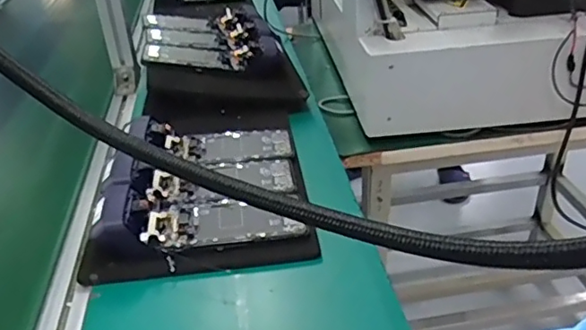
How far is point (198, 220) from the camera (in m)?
0.66
